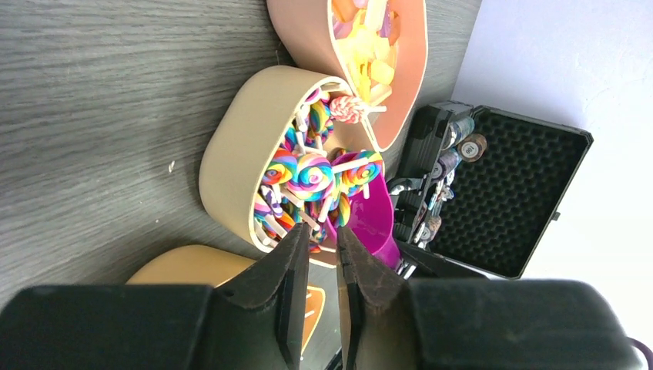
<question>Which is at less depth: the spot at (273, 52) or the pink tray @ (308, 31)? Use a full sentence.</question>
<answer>Of the spot at (273, 52) and the pink tray @ (308, 31), the shallower in depth is the pink tray @ (308, 31).</answer>
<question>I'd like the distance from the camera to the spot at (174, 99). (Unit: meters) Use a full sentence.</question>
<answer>The depth of the spot at (174, 99) is 0.146 meters.</answer>
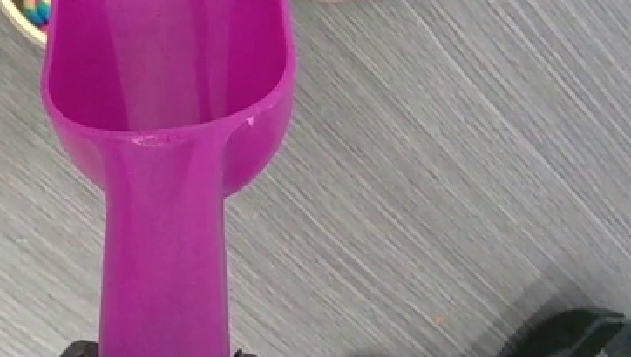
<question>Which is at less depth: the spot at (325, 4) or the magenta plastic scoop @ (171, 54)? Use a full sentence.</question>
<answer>Of the spot at (325, 4) and the magenta plastic scoop @ (171, 54), the shallower in depth is the magenta plastic scoop @ (171, 54).</answer>
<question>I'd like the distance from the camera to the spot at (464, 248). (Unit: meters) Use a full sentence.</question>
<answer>The depth of the spot at (464, 248) is 0.384 meters.</answer>
